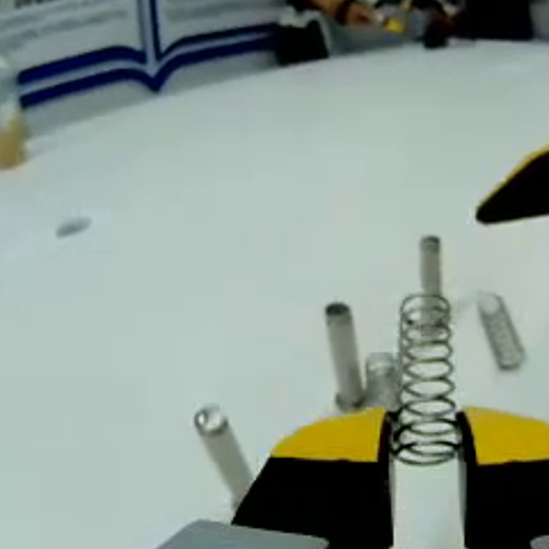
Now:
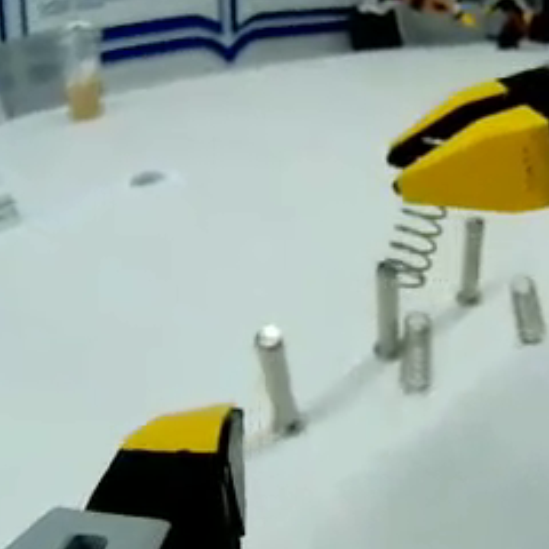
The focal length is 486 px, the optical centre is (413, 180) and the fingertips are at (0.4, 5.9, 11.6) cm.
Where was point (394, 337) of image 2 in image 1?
[356, 386]
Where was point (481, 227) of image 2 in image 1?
[437, 246]
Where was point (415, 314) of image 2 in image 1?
[376, 357]
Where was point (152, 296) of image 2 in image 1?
[86, 363]
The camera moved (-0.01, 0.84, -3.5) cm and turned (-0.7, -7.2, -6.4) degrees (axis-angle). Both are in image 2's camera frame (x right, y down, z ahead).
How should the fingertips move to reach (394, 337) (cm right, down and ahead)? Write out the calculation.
In image 1: (356, 386)
Lens distortion: too large to triangulate
Estimated depth ≈ 25.2 cm
Right of the camera ≈ -1.0 cm
Down from the camera ≈ 8.4 cm
Offset = (right, down, depth) − fingertips = (-1.0, 8.4, 25.2) − (0.4, 5.9, 11.6) = (-1.4, 2.5, 13.6) cm
Would the fingertips close on that exact spot? no
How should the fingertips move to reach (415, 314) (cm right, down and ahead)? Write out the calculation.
In image 1: (376, 357)
Lens distortion: too large to triangulate
Estimated depth ≈ 27.9 cm
Right of the camera ≈ 0.1 cm
Down from the camera ≈ 7.9 cm
Offset = (right, down, depth) − fingertips = (0.1, 7.9, 27.9) − (0.4, 5.9, 11.6) = (-0.3, 2.0, 16.3) cm
Would the fingertips close on that exact spot? no
